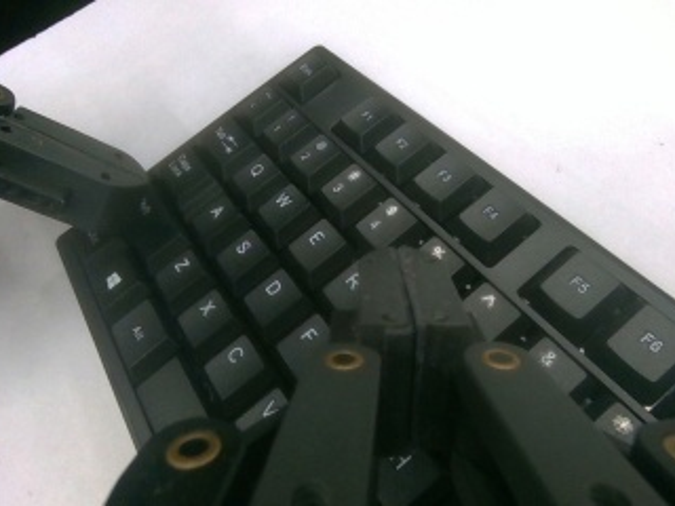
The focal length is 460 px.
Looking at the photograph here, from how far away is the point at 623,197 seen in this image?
0.448 feet

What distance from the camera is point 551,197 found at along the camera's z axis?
0.469ft

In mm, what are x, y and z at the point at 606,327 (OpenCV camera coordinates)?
(61, 17, 101)

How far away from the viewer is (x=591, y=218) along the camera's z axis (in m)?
0.136

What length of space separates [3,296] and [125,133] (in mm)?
85

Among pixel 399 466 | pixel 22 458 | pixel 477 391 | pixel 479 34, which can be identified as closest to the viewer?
pixel 477 391

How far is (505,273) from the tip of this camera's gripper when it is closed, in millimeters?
30

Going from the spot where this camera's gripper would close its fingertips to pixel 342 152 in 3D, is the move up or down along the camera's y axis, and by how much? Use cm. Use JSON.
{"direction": "up", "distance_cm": 4.1}

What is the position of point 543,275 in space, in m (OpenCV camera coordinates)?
(0.051, 0.006, 0.112)

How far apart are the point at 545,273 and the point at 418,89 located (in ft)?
0.327

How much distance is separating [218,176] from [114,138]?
0.084m

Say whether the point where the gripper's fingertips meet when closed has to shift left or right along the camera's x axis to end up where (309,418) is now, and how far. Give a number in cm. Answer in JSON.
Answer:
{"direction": "left", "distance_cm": 1.7}

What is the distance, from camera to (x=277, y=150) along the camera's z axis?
0.510 ft

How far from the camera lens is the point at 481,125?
0.537ft

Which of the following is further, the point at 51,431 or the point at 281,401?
the point at 51,431

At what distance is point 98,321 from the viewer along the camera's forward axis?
0.147 m

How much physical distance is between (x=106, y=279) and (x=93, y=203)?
0.081ft

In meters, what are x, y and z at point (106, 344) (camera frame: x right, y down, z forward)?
(-0.071, 0.028, 0.142)

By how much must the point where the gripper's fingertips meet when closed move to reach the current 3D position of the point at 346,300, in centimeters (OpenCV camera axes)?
(-1.1, 0.4, 0.7)

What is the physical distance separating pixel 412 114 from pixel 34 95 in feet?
0.699

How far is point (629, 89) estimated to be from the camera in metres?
0.155

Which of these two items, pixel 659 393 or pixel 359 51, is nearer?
pixel 659 393

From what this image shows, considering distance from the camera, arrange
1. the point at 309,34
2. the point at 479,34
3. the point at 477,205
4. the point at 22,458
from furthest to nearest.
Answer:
1. the point at 309,34
2. the point at 479,34
3. the point at 22,458
4. the point at 477,205

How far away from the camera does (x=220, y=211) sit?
14.9 centimetres

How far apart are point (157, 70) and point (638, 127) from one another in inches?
8.39

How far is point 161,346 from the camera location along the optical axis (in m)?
0.133

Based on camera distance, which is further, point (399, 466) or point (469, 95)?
point (469, 95)
